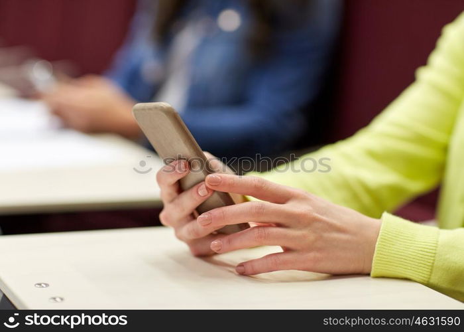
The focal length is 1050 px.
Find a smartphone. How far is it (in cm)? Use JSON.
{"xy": [180, 147], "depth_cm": 86.6}
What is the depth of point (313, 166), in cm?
110.6
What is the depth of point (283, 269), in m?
0.878
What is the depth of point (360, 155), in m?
1.145
